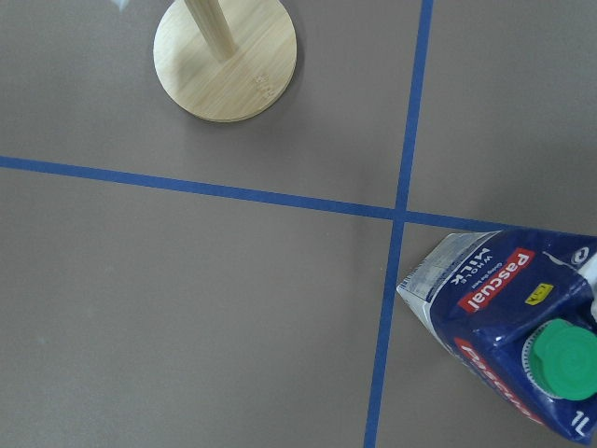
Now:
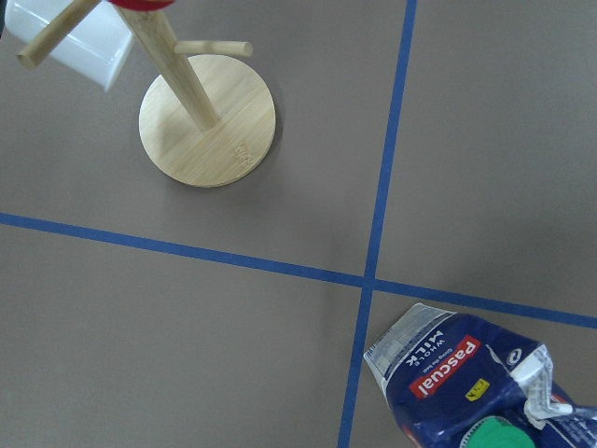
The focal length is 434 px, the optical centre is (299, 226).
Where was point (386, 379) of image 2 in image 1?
[429, 302]
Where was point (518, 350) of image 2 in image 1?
[584, 249]
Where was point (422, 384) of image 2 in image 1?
[471, 299]
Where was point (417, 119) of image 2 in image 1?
[447, 41]
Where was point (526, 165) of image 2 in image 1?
[564, 85]
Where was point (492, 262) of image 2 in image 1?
[528, 189]
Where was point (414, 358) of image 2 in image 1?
[460, 277]
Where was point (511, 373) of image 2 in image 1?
[579, 271]
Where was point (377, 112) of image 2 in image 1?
[404, 34]
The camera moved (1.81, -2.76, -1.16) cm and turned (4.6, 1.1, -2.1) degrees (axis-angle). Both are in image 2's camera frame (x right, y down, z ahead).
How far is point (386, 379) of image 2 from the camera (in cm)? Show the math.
Same point in image 1: (429, 302)
Lens distortion: small
Without the rotation = (429, 302) rotated by (-4.6, -1.1, 2.1) degrees = (419, 343)
Parallax in y = 343 − 379 = -36 px
Pixels from centre = 343 − 226 = 117 px
Depth = (focal length × move down − pixels from centre × move ahead) / parallax = (434 × (-2.76) − 117 × (-1.16)) / (-36) = (-1197.84 − (-135.72)) / (-36) = -1062.12 / (-36) = 29.5 cm
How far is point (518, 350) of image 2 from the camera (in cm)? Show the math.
Same point in image 1: (584, 249)
Lens distortion: small
Without the rotation = (584, 249) rotated by (-4.6, -1.1, 2.1) degrees = (573, 294)
Parallax in y = 294 − 350 = -56 px
Pixels from centre = 294 − 226 = 68 px
Depth = (focal length × move down − pixels from centre × move ahead) / parallax = (434 × (-2.76) − 68 × (-1.16)) / (-56) = (-1197.84 − (-78.88)) / (-56) = -1118.96 / (-56) = 20.0 cm
